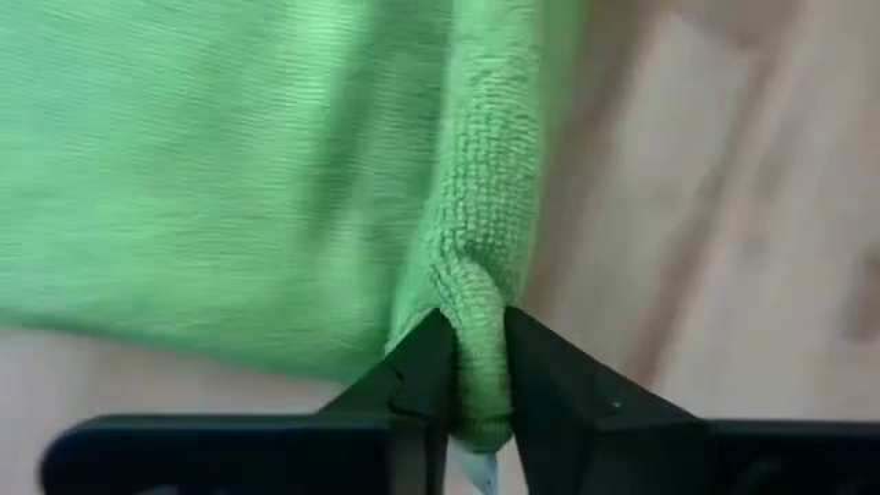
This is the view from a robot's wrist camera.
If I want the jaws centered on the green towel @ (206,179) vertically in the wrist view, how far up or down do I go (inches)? Up: 1.3 inches
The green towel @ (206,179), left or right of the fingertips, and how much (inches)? Left: 2.9 inches
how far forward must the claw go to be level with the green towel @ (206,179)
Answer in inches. Approx. 0.8 inches
